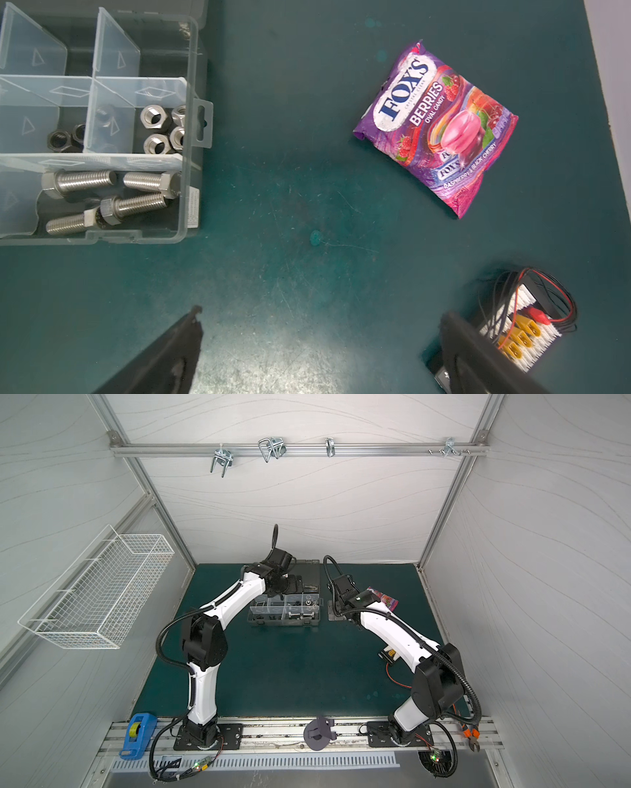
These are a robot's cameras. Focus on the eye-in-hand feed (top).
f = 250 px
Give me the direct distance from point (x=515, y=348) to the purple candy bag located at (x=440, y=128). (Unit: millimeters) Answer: 216 millimeters
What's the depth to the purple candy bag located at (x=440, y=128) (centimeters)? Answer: 25.2 centimeters
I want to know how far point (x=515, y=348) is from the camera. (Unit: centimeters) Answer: 24.1 centimeters
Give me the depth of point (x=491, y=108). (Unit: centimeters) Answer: 26.2 centimeters
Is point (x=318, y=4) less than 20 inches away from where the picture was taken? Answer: Yes
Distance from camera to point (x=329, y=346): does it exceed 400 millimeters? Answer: No
